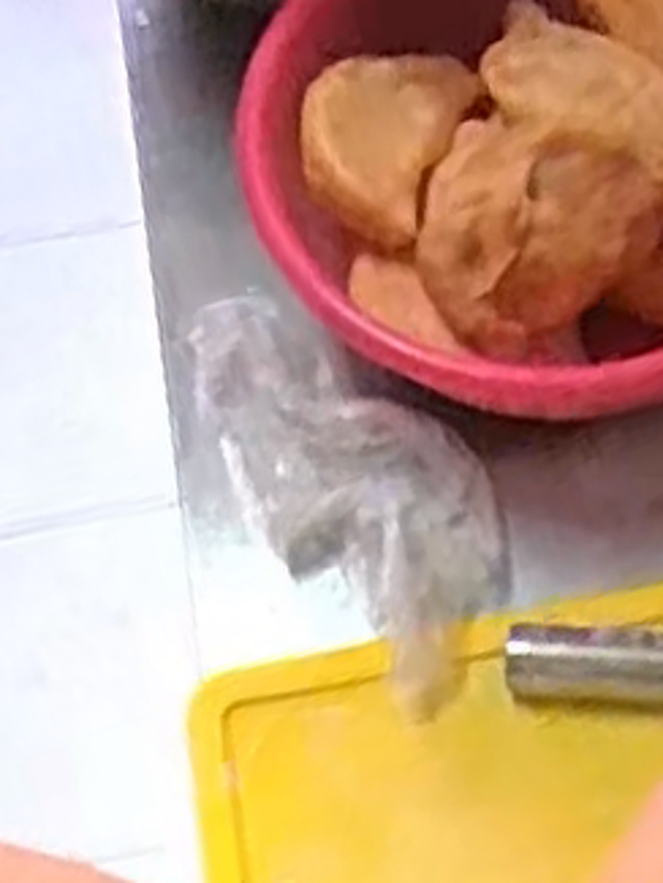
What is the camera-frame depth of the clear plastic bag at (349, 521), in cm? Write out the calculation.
Edge pixels: (199, 312), (477, 620)
Real span parallel to the image plane ≈ 14.7 cm
Span in pixels = √((477 − 199)² + (620 − 312)²) = 415 px
Focal length ≈ 1730 px
Depth = focal length × real span / span in pixels = 1730 × 14.7 / 415 = 61.3 cm
